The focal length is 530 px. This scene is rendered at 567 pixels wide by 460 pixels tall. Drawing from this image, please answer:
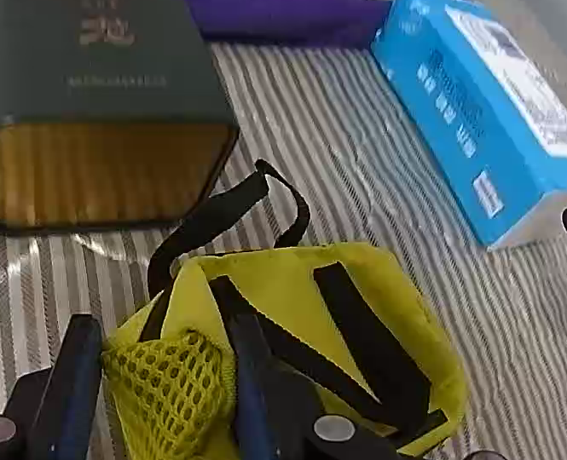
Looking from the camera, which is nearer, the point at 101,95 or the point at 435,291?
the point at 101,95

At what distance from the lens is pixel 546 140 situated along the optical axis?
0.817ft

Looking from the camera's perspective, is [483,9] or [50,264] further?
[483,9]

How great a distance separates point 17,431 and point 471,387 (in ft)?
0.679

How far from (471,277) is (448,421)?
5.30 inches

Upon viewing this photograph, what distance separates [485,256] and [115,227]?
0.644 feet

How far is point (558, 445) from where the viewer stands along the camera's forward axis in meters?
0.233

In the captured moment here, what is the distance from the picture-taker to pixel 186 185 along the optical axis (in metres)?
0.183

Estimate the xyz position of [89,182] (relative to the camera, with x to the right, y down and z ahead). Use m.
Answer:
(-0.063, -0.015, 0.162)

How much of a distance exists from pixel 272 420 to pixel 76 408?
34 millimetres

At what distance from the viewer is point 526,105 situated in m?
0.261

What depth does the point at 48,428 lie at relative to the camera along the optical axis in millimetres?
74

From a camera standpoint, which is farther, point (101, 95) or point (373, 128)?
point (373, 128)

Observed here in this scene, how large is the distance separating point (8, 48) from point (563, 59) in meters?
0.600

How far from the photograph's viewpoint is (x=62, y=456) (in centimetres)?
7.2

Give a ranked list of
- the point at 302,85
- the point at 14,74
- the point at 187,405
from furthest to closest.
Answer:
the point at 302,85
the point at 14,74
the point at 187,405

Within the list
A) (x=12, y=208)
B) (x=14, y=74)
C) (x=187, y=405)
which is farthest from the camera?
(x=12, y=208)

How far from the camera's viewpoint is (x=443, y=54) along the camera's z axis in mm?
275

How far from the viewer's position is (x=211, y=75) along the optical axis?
0.167m

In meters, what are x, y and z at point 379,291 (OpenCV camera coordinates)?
(0.029, 0.018, 0.152)

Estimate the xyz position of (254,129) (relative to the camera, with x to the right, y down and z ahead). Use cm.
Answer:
(-1.4, -4.9, 25.4)

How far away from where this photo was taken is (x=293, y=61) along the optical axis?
0.298 metres

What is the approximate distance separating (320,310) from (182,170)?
0.226 ft
